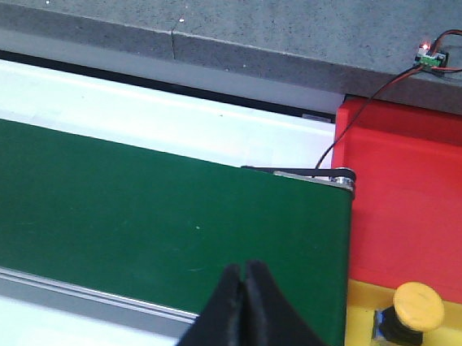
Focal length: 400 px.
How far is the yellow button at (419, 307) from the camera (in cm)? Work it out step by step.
Real size ≈ 3.7 cm
Opposite edges: (394, 307), (443, 307)
Size in the image = 443 − 394 = 49 px
Distance from the camera = focal length × real size / size in the image = 400 × 3.7 / 49 = 30.2 cm
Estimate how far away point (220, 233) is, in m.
0.34
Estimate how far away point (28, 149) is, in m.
0.39
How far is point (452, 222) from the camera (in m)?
0.45
